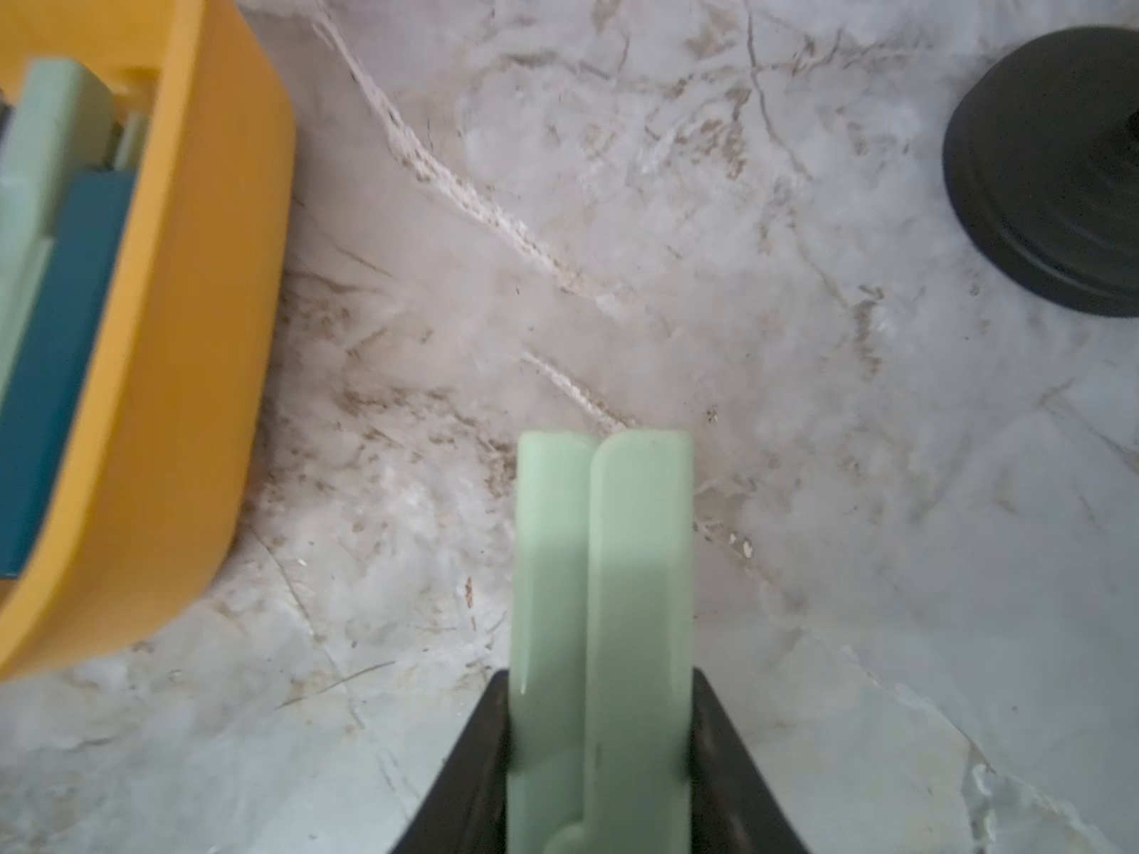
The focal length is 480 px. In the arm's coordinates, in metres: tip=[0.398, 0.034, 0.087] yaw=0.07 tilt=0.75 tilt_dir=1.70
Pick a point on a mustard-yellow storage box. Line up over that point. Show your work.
Mustard-yellow storage box: at (137, 531)
Spot straight below the gripper: (602, 697)
Offset right in the picture ≈ -0.119 m
Offset up in the picture ≈ 0.029 m
Picture right, in the arm's axes = (cos(yaw), sin(yaw)) = (cos(0.07), sin(0.07)) = (0.998, 0.070)
Picture up, in the arm's axes = (-sin(yaw), cos(yaw)) = (-0.070, 0.998)
Move = offset right × picture right + offset up × picture up = -0.119 × (0.998, 0.070) + 0.029 × (-0.070, 0.998) = (-0.121, 0.021) m
Target = tip + move = (0.398, 0.034) + (-0.121, 0.021) = (0.277, 0.055) m
Distance to move = √((-0.121)² + 0.021²) = 0.123 m
Already lined up (within 0.02 m)? 0.123 ≥ 0.02, so no
